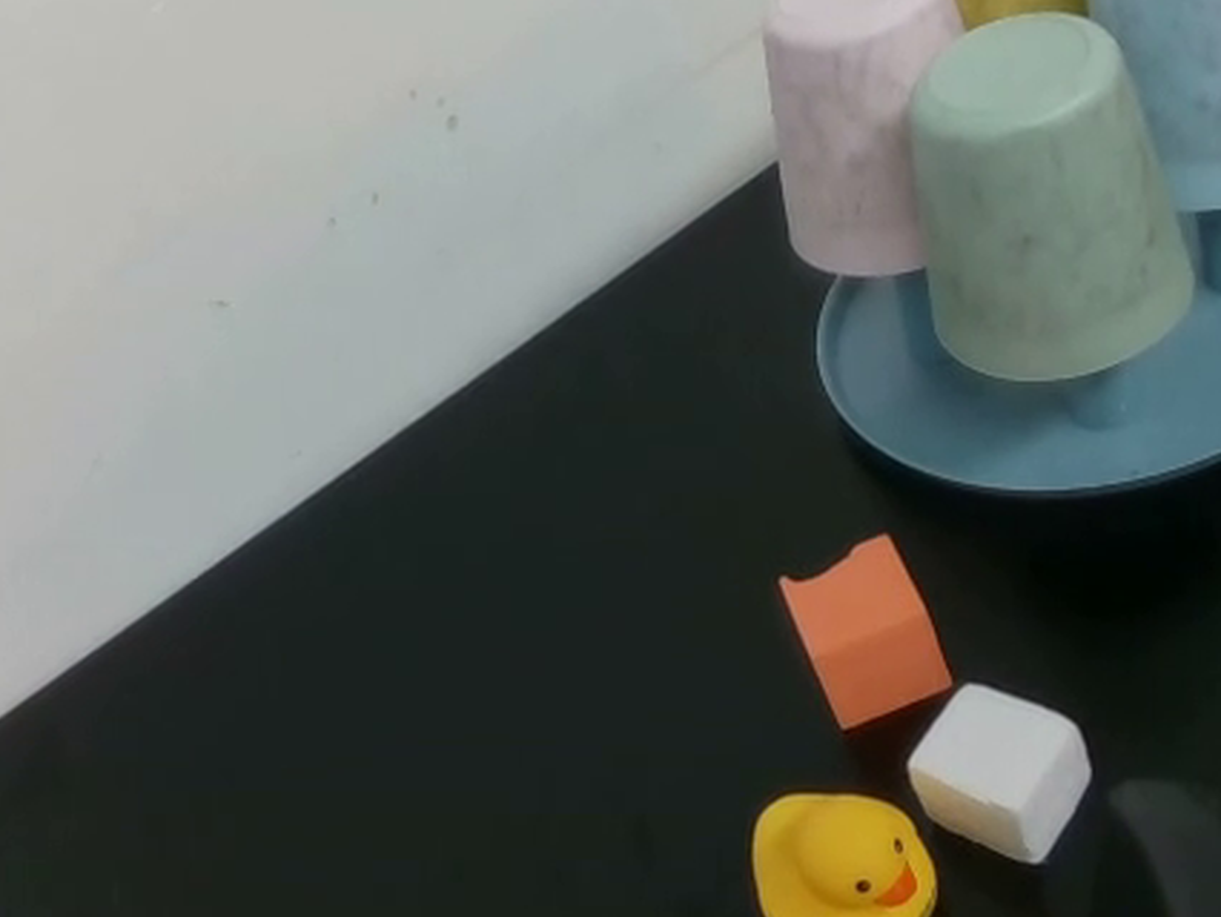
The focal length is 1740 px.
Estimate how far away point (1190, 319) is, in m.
0.559
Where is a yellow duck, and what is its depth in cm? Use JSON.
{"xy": [846, 878], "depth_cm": 42.7}
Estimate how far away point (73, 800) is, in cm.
61.0
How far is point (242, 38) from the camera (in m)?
0.597
